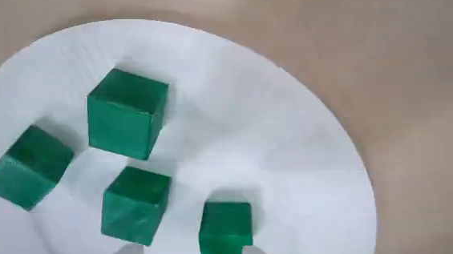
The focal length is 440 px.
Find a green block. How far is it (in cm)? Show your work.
Position in the image: (224, 236)
Endpoints: (199, 239), (252, 239)
Size in pixels = 252 − 199 = 53 px
Actual size ≈ 1.7 cm
Depth = focal length × actual size ÷ size in pixels = 440 × 1.7 ÷ 53 = 14.1 cm
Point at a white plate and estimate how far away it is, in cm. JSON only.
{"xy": [293, 152], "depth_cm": 13.6}
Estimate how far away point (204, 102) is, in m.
0.131
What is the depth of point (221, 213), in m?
0.145
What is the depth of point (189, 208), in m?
0.155
